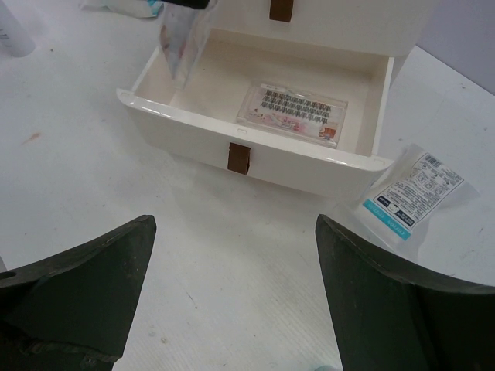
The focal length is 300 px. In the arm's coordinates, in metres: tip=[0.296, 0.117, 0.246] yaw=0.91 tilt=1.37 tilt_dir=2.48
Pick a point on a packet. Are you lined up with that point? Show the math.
Packet: pixel (420, 185)
Where the gripper would land, going straight down: (241, 295)
Gap right in the picture ≈ 0.208 m
Gap up in the picture ≈ 0.115 m
Picture right, in the arm's axes = (cos(yaw), sin(yaw)) = (cos(0.91), sin(0.91)) = (0.614, 0.790)
Picture up, in the arm's axes = (-sin(yaw), cos(yaw)) = (-0.790, 0.614)
Move = gap right × picture right + gap up × picture up = 0.208 × (0.614, 0.790) + 0.115 × (-0.790, 0.614) = (0.037, 0.235) m
Goal = tip + move = (0.296, 0.117) + (0.037, 0.235) = (0.333, 0.352) m
Distance to move = √(0.037² + 0.235²) = 0.238 m
Lined up (within 0.02 m)? 0.238 ≥ 0.02, so no
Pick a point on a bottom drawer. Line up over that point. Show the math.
Bottom drawer: pixel (189, 123)
Where the gripper would land, going straight down: (241, 295)
Gap right in the picture ≈ -0.048 m
Gap up in the picture ≈ 0.130 m
Picture right, in the arm's axes = (cos(yaw), sin(yaw)) = (cos(0.91), sin(0.91)) = (0.614, 0.790)
Picture up, in the arm's axes = (-sin(yaw), cos(yaw)) = (-0.790, 0.614)
Move = gap right × picture right + gap up × picture up = -0.048 × (0.614, 0.790) + 0.130 × (-0.790, 0.614) = (-0.132, 0.042) m
Goal = tip + move = (0.296, 0.117) + (-0.132, 0.042) = (0.164, 0.159) m
Distance to move = √((-0.132)² + 0.042²) = 0.139 m
Lined up already (within 0.02 m)? 0.139 ≥ 0.02, so no
